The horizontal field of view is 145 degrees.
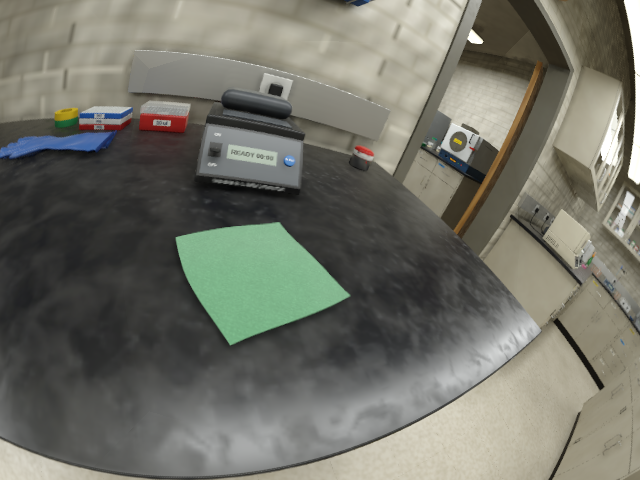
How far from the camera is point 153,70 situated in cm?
45.3

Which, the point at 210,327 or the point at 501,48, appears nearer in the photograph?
the point at 210,327

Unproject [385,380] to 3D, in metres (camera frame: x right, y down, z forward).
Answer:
(0.057, 0.123, 0.193)

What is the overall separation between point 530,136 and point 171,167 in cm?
195.5

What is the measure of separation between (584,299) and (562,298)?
217.5 centimetres

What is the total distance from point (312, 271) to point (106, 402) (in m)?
0.232

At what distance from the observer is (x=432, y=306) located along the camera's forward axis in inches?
11.86

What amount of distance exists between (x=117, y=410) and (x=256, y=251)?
207 mm

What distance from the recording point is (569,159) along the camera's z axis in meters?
1.130

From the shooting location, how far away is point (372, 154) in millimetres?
693

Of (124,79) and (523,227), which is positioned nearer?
(124,79)

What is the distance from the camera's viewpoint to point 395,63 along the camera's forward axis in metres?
0.666

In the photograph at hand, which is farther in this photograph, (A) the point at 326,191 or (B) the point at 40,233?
(A) the point at 326,191

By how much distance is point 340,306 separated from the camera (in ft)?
0.826

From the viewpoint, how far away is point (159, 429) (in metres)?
0.103

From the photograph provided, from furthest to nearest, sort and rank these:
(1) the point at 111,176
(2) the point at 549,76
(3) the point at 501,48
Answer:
(3) the point at 501,48 → (2) the point at 549,76 → (1) the point at 111,176

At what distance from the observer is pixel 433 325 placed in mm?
271

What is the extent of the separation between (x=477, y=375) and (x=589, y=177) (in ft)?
6.879

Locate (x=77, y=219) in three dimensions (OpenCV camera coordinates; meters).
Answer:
(-0.285, -0.024, 0.200)

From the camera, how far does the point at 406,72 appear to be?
0.694m

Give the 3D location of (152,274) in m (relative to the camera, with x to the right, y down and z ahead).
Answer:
(-0.155, 0.032, 0.197)

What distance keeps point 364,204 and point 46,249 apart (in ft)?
1.696

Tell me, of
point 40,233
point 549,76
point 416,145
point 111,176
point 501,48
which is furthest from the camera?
point 501,48
